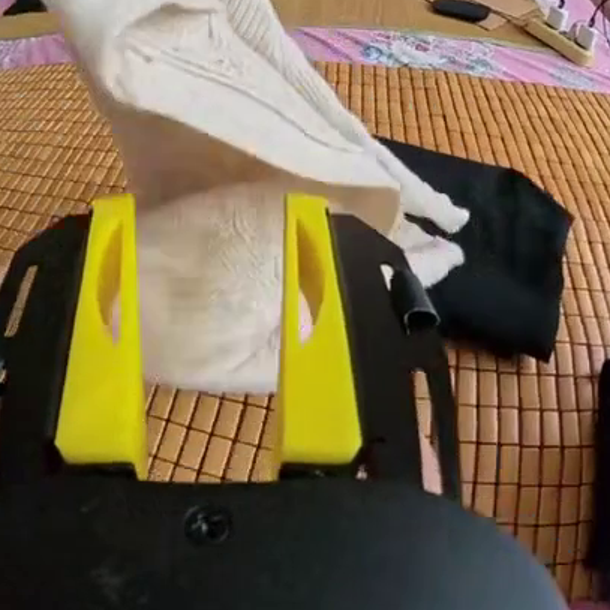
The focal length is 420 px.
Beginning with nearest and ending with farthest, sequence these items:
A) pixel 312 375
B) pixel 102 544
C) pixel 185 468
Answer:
pixel 102 544 → pixel 312 375 → pixel 185 468

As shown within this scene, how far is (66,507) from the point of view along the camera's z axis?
0.159ft

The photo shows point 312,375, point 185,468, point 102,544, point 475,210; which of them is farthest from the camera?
point 475,210

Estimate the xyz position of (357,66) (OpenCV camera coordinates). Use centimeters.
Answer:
(12.4, -46.6, 76.1)

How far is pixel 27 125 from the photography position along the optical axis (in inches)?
26.87

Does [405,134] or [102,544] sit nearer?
[102,544]

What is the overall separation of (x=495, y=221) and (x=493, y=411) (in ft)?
0.865

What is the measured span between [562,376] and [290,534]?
0.513 meters

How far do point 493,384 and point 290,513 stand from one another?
465mm

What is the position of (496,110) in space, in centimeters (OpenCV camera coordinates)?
(37.4, -33.3, 70.0)

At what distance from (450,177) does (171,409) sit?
497 mm

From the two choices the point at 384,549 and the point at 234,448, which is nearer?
the point at 384,549

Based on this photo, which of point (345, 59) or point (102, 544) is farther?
point (345, 59)

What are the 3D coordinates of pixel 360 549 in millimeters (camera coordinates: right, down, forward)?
(8, 32, 53)

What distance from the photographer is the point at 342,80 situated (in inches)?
28.94

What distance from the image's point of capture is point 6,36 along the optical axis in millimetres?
912

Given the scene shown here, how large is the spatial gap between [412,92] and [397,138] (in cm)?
14.8

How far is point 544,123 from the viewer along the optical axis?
0.686 meters

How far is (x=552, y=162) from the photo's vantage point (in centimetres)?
63.8

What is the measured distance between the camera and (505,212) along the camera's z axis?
57.6cm

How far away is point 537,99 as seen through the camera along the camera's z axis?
0.724 m

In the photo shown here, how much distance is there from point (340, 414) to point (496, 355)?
0.462 meters

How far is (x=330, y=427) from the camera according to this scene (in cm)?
7.1
